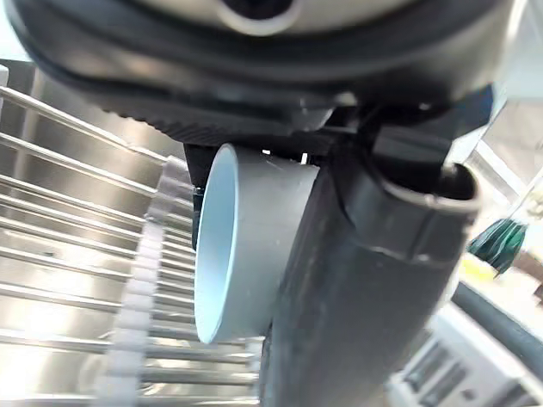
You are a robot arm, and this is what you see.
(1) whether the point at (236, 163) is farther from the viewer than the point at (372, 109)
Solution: yes
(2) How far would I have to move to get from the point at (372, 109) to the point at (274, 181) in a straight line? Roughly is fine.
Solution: Roughly 4 cm in a straight line.
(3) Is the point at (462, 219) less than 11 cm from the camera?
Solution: yes
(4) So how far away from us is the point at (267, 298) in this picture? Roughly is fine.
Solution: It's about 8 cm away.
